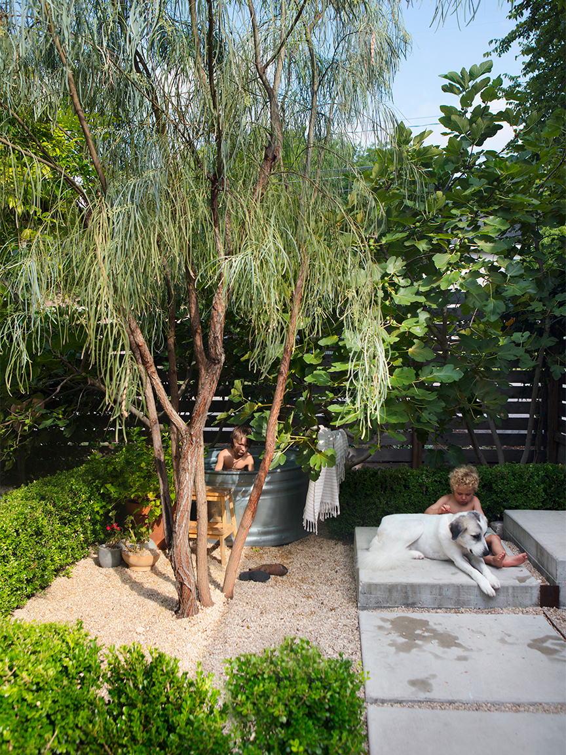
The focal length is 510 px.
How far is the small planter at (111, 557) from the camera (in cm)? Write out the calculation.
Edge pixels: (98, 556), (121, 556)
Real size ≈ 17.6 cm
Apparent size = 121 - 98 = 23 px
Distance from the camera = focal length × real size / apparent size = 510 × 17.6 / 23 = 390.3 cm
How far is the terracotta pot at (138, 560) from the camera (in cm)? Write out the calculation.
Edge pixels: (121, 555), (160, 553)
Real size ≈ 28.1 cm
Apparent size = √((160 - 121)² + (555 - 553)²) = 39 px
Distance from the camera = focal length × real size / apparent size = 510 × 28.1 / 39 = 367.5 cm
